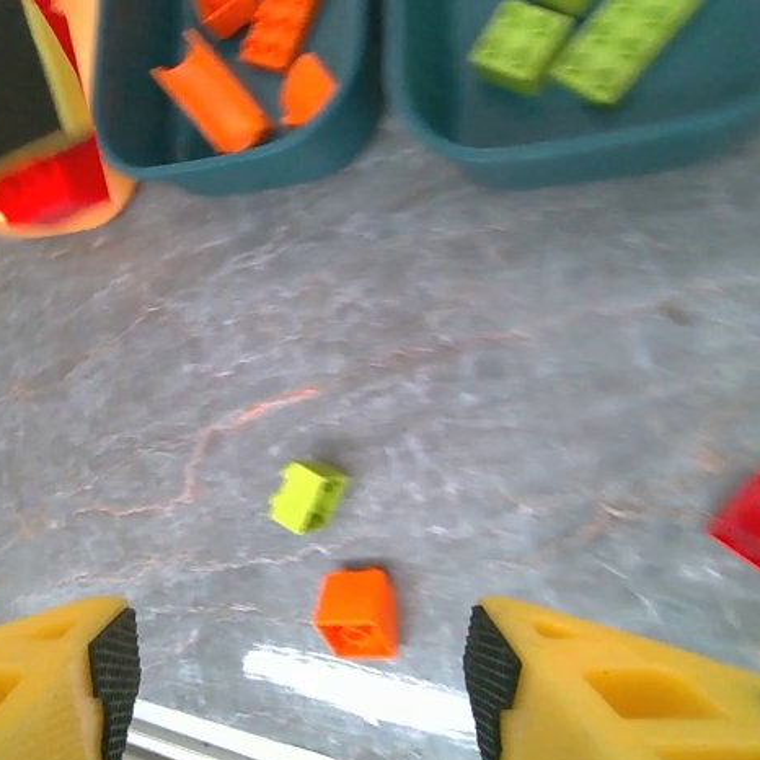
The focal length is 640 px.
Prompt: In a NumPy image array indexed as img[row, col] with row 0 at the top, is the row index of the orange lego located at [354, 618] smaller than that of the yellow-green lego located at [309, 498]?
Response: no

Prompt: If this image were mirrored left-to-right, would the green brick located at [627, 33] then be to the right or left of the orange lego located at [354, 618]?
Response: left

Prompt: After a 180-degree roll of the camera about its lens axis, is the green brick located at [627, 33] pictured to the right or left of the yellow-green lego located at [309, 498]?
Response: left

